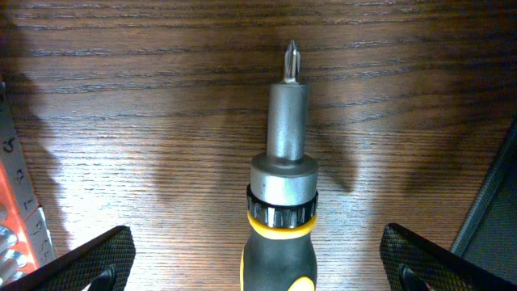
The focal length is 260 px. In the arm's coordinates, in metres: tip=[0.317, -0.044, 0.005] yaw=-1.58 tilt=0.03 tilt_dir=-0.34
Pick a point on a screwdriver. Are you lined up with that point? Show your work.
Screwdriver: pixel (279, 267)
Spot straight below the gripper: (256, 238)
Error right in the picture ≈ 0.007 m
Error up in the picture ≈ -0.004 m
Picture right, in the arm's axes = (cos(yaw), sin(yaw)) = (cos(-1.58), sin(-1.58)) = (-0.009, -1.000)
Picture up, in the arm's axes = (-sin(yaw), cos(yaw)) = (1.000, -0.009)
Move = error right * picture right + error up * picture up = 0.007 * (-0.009, -1.000) + (-0.004) * (1.000, -0.009) = (-0.004, -0.007) m
Goal = tip + move = (0.317, -0.044) + (-0.004, -0.007) = (0.313, -0.051) m
Length of the move = sqrt((-0.004)^2 + (-0.007)^2) = 0.008 m
Lined up (within 0.02 m)? 0.008 < 0.02, so yes
